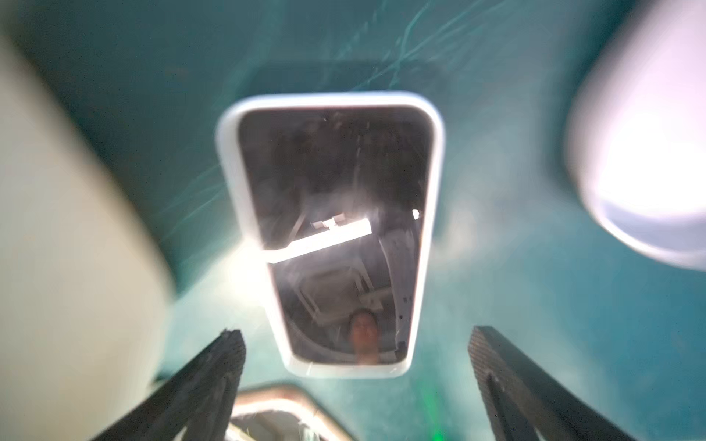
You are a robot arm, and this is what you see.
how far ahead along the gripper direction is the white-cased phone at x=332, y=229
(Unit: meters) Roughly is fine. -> 0.04 m
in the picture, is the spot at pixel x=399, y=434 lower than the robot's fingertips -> yes
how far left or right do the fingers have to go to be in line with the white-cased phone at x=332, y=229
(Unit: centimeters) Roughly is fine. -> left 1 cm
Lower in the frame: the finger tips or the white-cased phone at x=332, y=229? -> the finger tips
